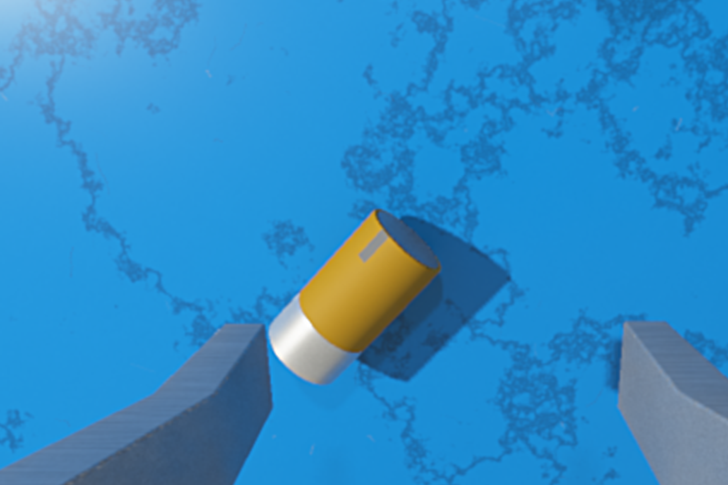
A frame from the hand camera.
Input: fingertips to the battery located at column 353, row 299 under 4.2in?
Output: yep
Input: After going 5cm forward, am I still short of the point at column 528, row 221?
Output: yep
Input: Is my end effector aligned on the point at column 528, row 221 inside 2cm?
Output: nope
